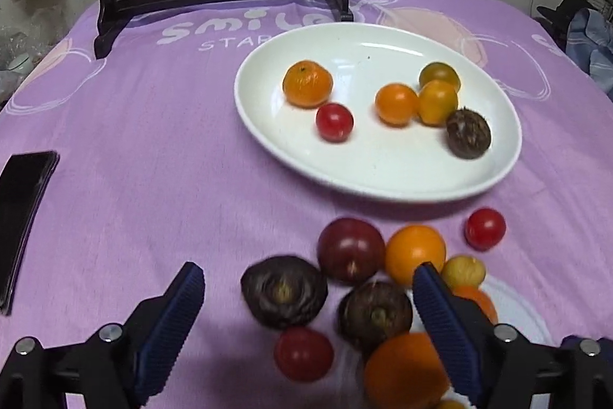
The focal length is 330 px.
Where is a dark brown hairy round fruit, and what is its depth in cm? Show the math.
Pixel: (284, 290)
Opposite edges: (245, 299), (326, 282)
Apparent size = √((326 − 245)² + (299 − 282)²) = 83 px
Physical size ≈ 4.5 cm
Distance = focal length × physical size ÷ apparent size = 330 × 4.5 ÷ 83 = 17.9 cm
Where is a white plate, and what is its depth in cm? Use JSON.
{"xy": [410, 163], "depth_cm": 24.4}
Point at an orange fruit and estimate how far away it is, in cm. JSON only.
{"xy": [416, 245], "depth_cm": 17.2}
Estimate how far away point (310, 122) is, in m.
0.269
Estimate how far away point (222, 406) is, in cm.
14.0
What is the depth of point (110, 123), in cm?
26.7
